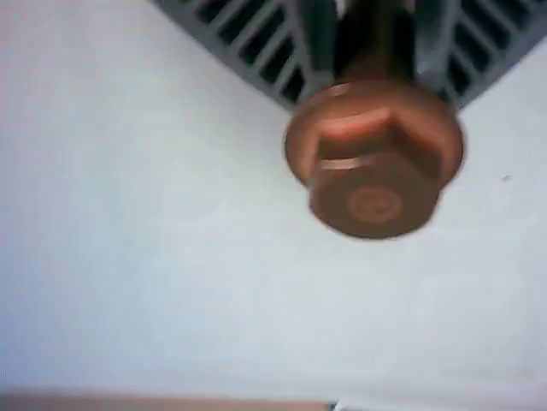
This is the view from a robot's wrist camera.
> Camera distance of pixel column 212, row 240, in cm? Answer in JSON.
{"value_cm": 31.7}
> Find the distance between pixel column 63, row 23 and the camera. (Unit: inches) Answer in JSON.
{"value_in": 11.8}
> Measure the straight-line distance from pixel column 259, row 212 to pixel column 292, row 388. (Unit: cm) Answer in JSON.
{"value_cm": 14.3}
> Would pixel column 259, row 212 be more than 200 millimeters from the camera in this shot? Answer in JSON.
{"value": true}
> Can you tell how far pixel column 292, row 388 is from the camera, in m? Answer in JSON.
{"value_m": 0.310}
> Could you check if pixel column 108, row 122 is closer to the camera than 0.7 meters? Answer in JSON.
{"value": true}
